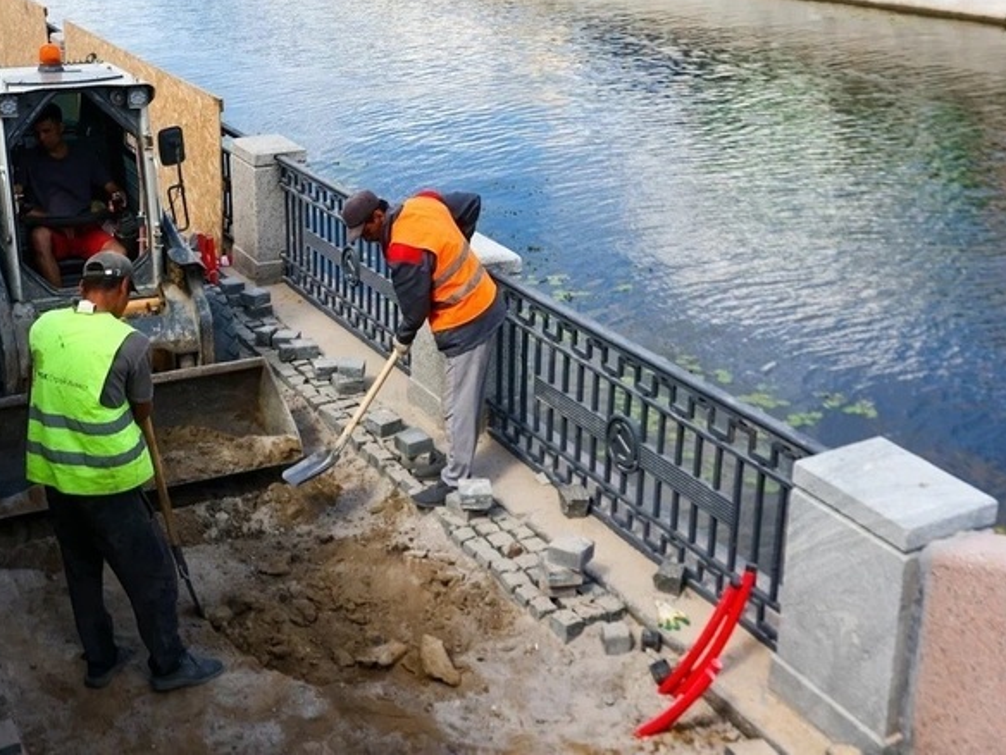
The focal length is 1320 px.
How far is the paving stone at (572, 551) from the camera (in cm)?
621.5
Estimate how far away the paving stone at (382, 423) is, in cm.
790.6
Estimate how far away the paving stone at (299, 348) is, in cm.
913.3
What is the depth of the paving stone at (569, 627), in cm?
599.2
